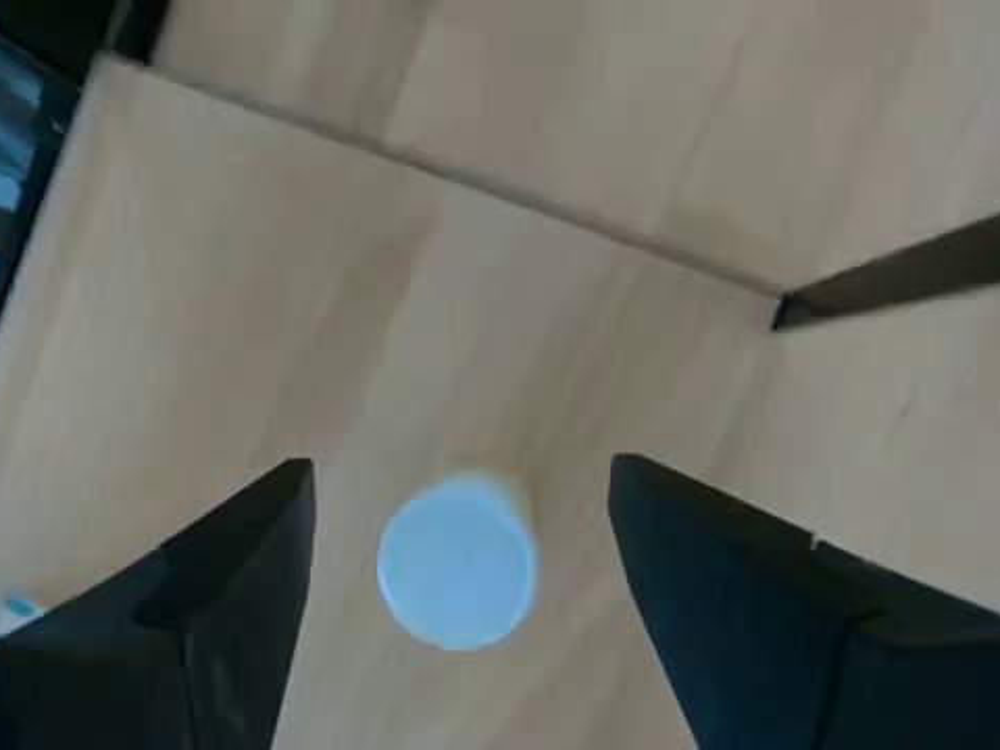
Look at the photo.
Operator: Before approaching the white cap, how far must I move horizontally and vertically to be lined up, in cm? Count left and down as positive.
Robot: 0.2, 0.9
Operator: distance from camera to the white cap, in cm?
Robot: 10.9
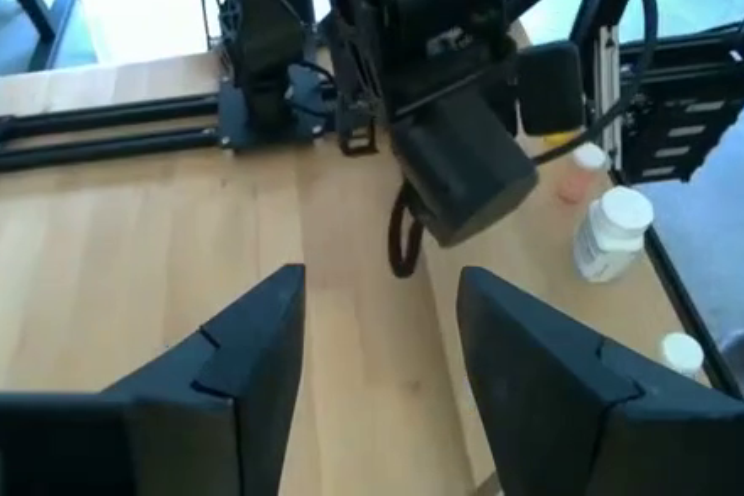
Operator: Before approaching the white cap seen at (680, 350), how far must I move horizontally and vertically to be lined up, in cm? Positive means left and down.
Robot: -23.2, 17.6
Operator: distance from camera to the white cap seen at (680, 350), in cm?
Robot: 38.0
